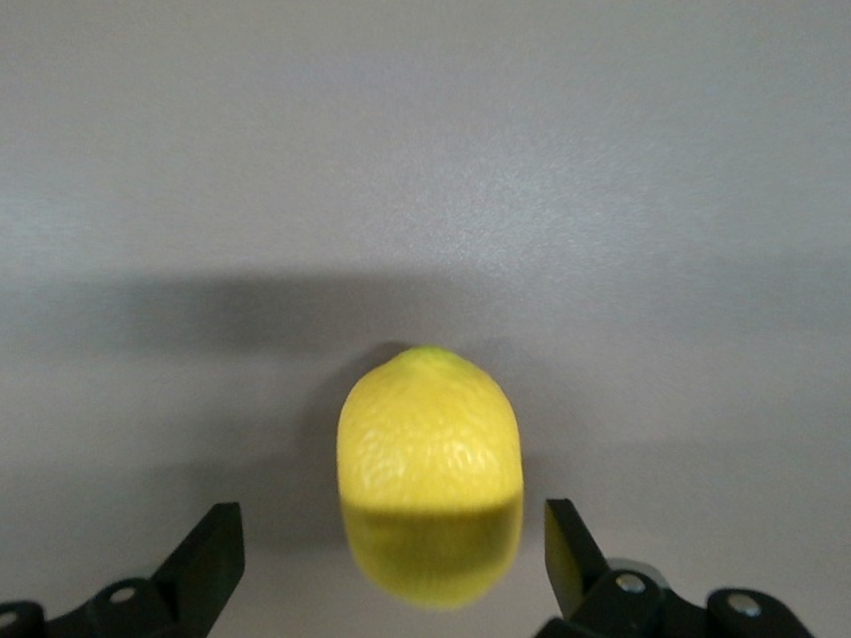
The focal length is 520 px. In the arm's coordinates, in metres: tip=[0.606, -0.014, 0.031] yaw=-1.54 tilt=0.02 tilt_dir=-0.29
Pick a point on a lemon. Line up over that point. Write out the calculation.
Lemon: at (430, 465)
Going straight down, the gripper lands at: (394, 508)
Offset right in the picture: about 0.011 m
Offset up in the picture: about 0.023 m
Picture right, in the arm's axes = (cos(yaw), sin(yaw)) = (cos(-1.54), sin(-1.54)) = (0.031, -1.000)
Picture up, in the arm's axes = (-sin(yaw), cos(yaw)) = (1.000, 0.031)
Move = offset right * picture right + offset up * picture up = 0.011 * (0.031, -1.000) + 0.023 * (1.000, 0.031) = (0.023, -0.010) m
Target = tip + move = (0.606, -0.014) + (0.023, -0.010) = (0.629, -0.024) m
Distance to move = sqrt(0.023^2 + (-0.010)^2) = 0.025 m
Already lined up (within 0.02 m)? 0.025 >= 0.02, so no
